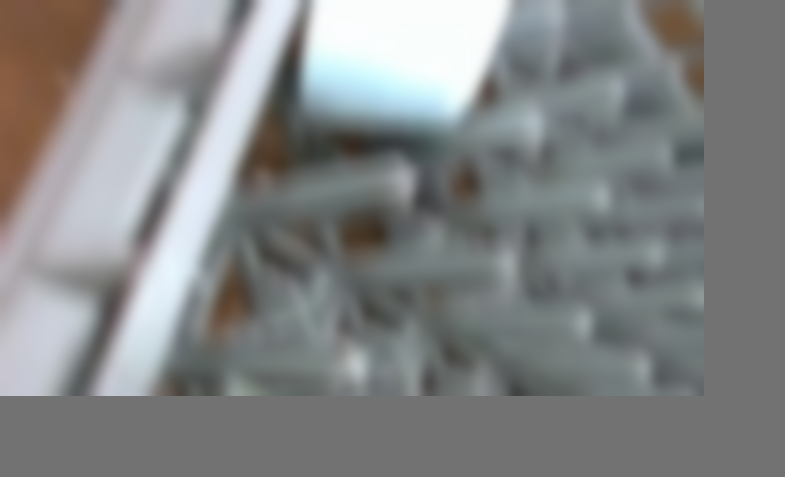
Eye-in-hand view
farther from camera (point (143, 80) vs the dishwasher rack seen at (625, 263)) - the dishwasher rack seen at (625, 263)
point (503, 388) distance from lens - 34.3 centimeters
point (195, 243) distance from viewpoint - 14.4 centimeters
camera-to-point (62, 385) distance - 15.9 centimeters
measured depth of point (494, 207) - 33.8 centimeters
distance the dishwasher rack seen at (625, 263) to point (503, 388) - 11.4 centimeters
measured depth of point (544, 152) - 39.9 centimeters
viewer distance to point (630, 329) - 41.9 centimeters
